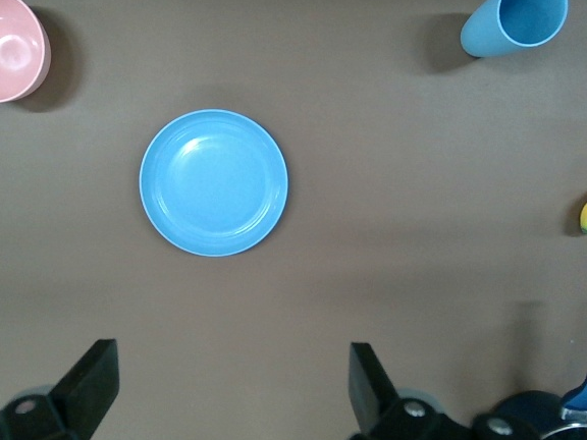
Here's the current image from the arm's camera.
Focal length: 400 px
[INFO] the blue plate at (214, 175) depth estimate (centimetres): 55.0
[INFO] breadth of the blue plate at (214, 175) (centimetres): 20.0
